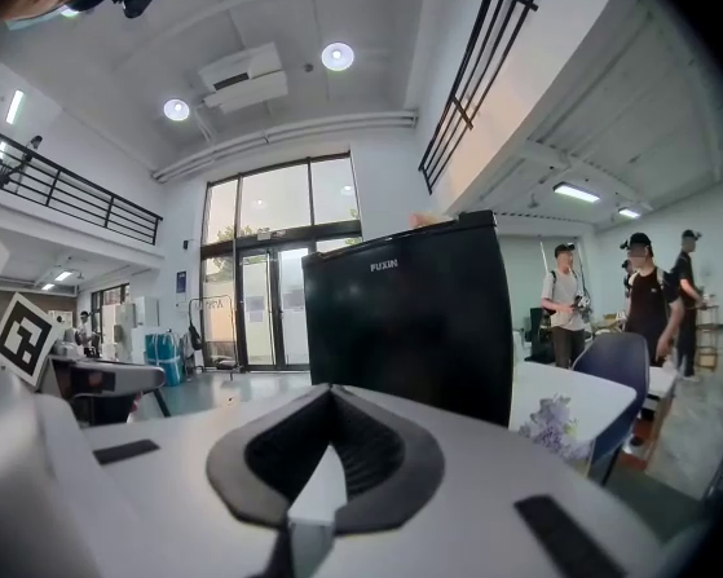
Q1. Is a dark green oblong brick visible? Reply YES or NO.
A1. NO

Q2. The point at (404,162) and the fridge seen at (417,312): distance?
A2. approx. 4.34m

